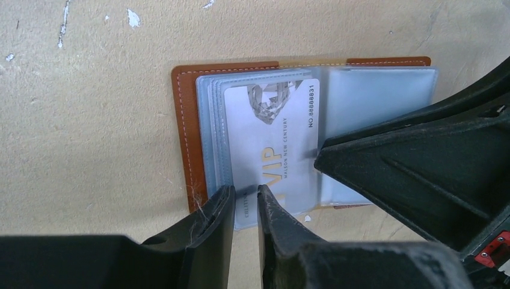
How far ahead of your fingertips is the leather @ (x=182, y=120), counting only the way the gripper faces (inches)? A rough figure will do. Say it as you would aloud.

One inch

Relative to where the hand is now, is the white VIP credit card @ (x=271, y=138) left or right?

Right

Need depth of the white VIP credit card @ (x=271, y=138) from the camera. In inches, please. A rough figure will do. Say it as you would aloud.

Six inches

Align with the leather @ (x=182, y=120): left or right?

Left

